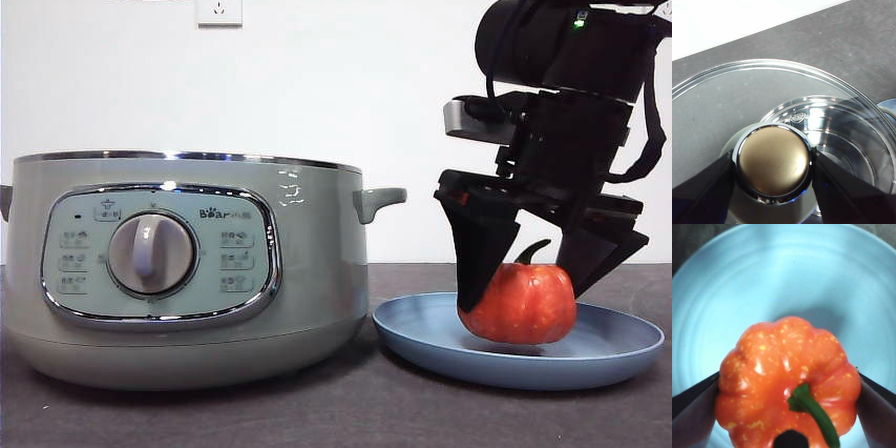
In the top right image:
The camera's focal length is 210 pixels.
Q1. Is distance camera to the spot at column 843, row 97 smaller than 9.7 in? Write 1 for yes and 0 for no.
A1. 1

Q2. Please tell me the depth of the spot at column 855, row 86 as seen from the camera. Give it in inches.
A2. 23.4

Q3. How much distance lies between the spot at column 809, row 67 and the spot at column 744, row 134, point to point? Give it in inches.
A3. 4.1

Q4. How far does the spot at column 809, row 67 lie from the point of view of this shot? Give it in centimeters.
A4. 19.4

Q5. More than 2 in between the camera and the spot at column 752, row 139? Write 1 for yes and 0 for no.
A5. 1

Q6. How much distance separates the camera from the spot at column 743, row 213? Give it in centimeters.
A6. 11.2

